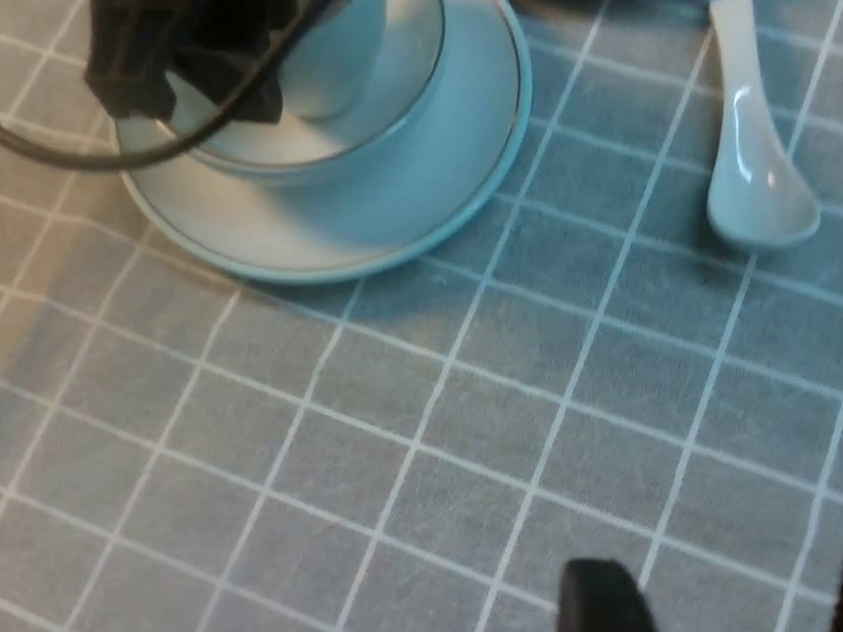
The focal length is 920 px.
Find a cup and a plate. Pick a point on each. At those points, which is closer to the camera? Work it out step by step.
Cup: at (327, 69), depth ≈ 34.6 cm
Plate: at (321, 233), depth ≈ 38.7 cm
Depths: 34.6 < 38.7
Closer to the camera: cup
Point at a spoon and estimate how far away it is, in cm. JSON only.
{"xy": [762, 205], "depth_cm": 36.5}
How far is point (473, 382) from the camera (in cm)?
36.9
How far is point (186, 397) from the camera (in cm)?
38.0
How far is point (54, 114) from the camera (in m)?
0.433
